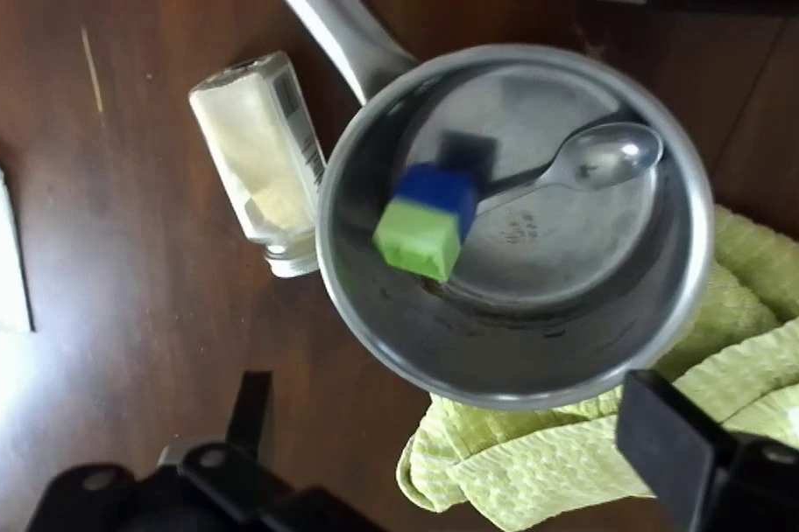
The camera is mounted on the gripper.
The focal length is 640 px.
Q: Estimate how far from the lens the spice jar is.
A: About 31.5 centimeters from the camera.
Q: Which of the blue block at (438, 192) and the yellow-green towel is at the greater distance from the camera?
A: Probably the yellow-green towel.
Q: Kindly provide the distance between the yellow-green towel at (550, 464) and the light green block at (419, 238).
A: It comes to 17.4 centimeters.
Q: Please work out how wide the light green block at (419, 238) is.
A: 3.8 centimeters
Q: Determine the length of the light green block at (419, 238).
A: 5.5 centimeters, roughly.
